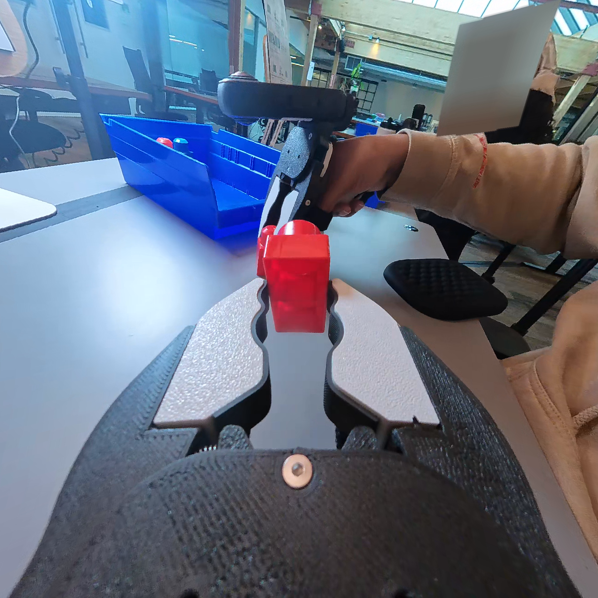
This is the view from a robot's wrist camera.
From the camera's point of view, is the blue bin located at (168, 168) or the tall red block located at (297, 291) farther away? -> the blue bin
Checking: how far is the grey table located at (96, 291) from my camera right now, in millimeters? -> 247 mm
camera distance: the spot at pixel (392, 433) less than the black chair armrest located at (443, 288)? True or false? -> true
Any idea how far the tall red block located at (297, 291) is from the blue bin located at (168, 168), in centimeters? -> 34.1 cm
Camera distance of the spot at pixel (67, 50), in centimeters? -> 51.1 cm
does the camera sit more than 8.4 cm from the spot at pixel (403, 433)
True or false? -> false
